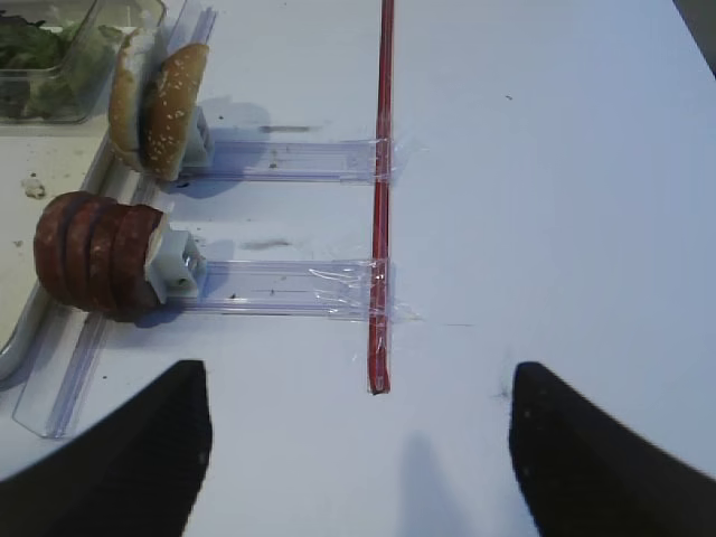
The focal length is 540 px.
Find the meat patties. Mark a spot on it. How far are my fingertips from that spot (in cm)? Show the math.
Where the fingertips would meet: pixel (360, 402), depth ≈ 11.9 cm
Meat patties: pixel (94, 256), depth ≈ 26.8 cm
Forward = object depth − fingertip depth = 26.8 − 11.9 = 14.9 cm
Right of the fingertips ≈ -13.0 cm
Down from the fingertips ≈ -3.0 cm
Distance = √(forward² + right² + down²) = √(14.9² + (-13.0)² + (-3.0)²) = 20.0 cm
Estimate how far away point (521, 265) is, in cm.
33.1
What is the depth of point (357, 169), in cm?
38.0
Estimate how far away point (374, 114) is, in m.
0.413
